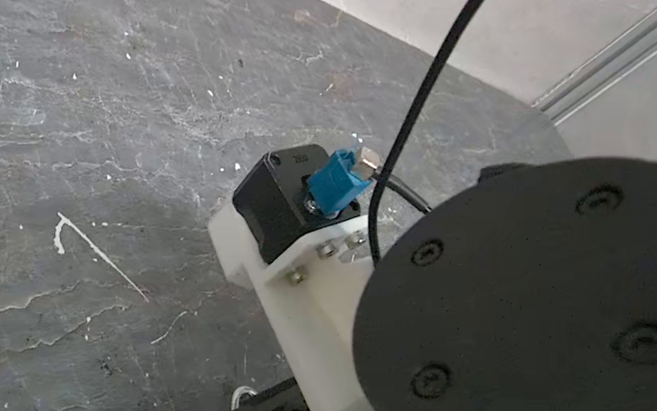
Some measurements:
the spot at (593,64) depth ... 95.5 cm
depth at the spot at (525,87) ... 96.7 cm
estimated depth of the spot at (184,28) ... 45.8 cm
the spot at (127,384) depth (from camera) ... 25.3 cm
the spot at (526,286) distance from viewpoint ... 10.1 cm
